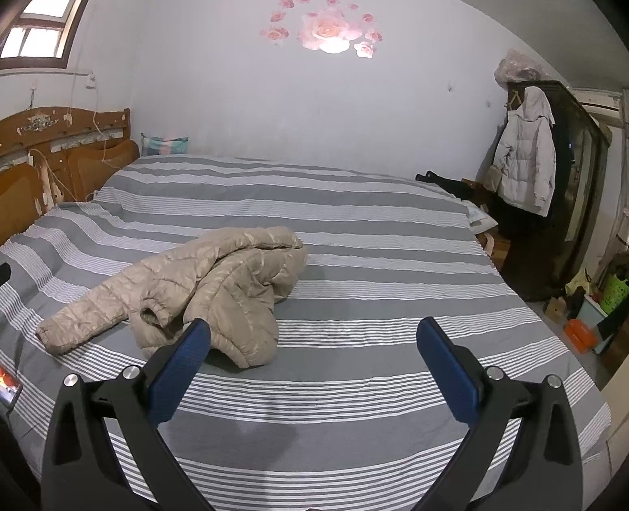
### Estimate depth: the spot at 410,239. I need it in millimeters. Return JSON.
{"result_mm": 1066}

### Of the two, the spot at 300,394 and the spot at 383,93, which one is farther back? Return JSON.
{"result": "spot at 383,93"}

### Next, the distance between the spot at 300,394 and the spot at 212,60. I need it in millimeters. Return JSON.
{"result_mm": 1997}

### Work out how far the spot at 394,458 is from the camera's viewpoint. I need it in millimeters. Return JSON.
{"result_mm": 277}

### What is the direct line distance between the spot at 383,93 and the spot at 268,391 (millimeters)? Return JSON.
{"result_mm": 1854}

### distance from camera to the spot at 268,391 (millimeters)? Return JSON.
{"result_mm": 381}

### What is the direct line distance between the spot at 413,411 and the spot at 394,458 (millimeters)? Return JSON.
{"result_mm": 103}

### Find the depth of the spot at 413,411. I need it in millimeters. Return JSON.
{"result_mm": 358}

